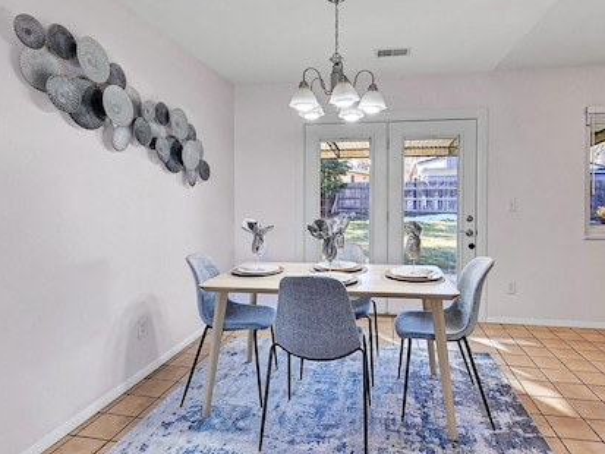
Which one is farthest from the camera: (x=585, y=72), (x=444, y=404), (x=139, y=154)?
(x=585, y=72)

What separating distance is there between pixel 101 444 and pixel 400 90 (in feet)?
11.2

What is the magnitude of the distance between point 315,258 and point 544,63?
8.71 ft

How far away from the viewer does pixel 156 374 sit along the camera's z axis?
2.82 m

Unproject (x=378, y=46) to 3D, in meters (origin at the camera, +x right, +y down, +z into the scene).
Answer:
(0.57, -1.34, 2.95)

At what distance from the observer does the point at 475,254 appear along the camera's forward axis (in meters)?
3.67

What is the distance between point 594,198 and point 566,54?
129 centimetres

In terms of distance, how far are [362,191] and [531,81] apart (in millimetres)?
1777

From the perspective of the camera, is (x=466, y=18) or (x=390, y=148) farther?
(x=390, y=148)

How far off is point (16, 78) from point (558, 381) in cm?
333

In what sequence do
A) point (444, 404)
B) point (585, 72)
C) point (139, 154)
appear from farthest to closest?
point (585, 72), point (139, 154), point (444, 404)

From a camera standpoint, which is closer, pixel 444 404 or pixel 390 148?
pixel 444 404

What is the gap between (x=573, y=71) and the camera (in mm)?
3364

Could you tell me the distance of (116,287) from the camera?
247 cm

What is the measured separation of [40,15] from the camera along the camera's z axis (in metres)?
1.88

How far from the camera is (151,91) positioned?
8.95 ft

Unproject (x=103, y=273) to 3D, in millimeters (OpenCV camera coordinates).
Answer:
(-1092, 248, 2352)

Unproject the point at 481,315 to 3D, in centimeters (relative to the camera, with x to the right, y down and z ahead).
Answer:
(165, 80, 373)

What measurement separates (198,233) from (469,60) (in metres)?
2.65

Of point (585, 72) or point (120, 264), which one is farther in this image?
point (585, 72)

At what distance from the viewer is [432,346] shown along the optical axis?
272 centimetres

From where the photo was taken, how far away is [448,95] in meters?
3.65

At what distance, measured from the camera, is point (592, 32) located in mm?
2662
